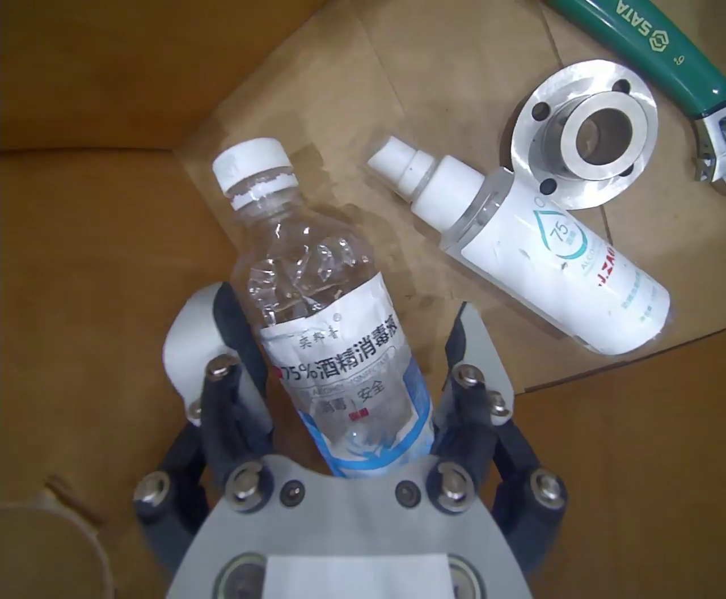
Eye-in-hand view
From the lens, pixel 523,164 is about 12.4 cm away.
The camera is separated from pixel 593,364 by 14.8 cm.
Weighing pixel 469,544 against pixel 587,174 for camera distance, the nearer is pixel 469,544.
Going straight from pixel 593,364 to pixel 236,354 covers 18.7 cm.
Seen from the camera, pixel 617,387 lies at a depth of 13.5 cm.
